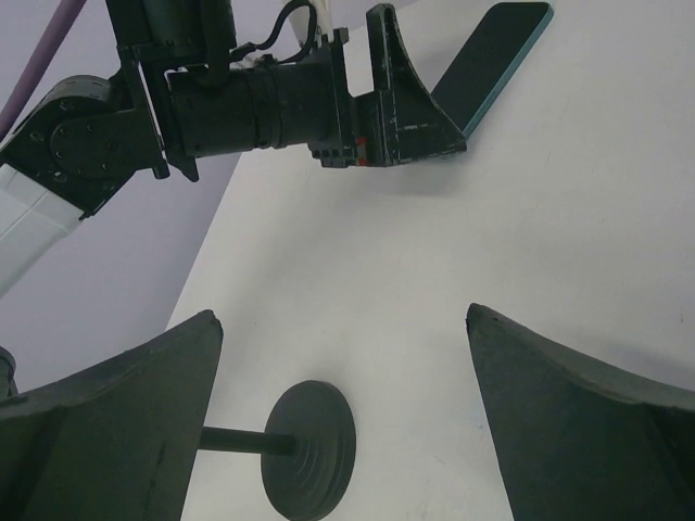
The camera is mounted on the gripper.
Q1. What depth would a depth sensor at the camera report for the point at <244, 221>?
[A] 114 cm [B] 37 cm [C] 21 cm [D] 65 cm
A1. [D]

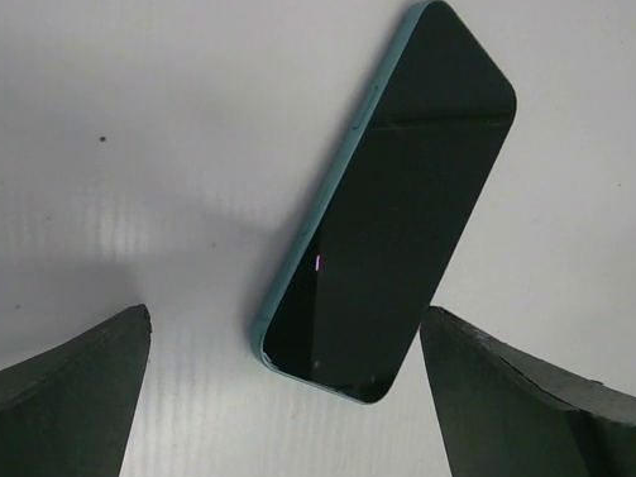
Q2. What depth would a depth sensor at the camera report for the point at <128, 187>?
[A] 14 cm [B] 20 cm [C] 29 cm [D] 42 cm
A2. [A]

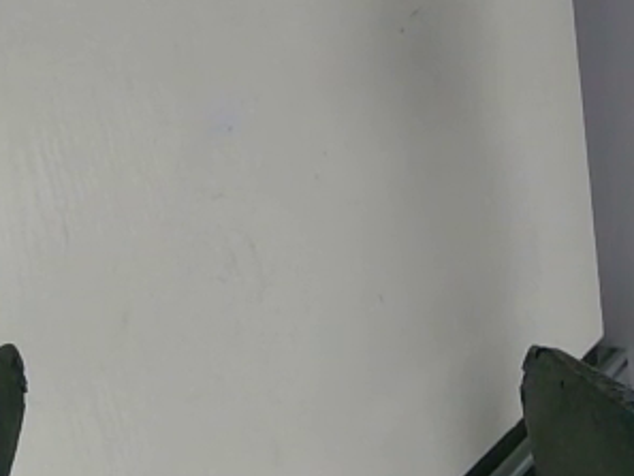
Q3. What depth would a depth sensor at the camera report for the point at <344, 156>?
[A] 81 cm [B] 52 cm [C] 33 cm [D] 126 cm
A3. [B]

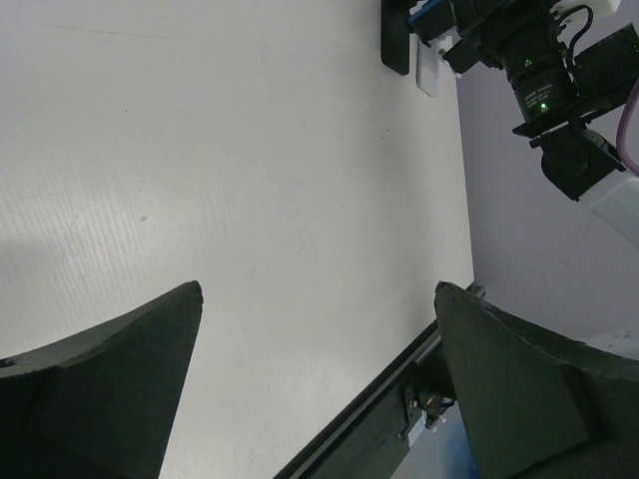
Q4. What depth would a depth sensor at the camera report for the point at <444, 100>?
[A] 189 cm [B] 117 cm [C] 73 cm [D] 45 cm
A4. [C]

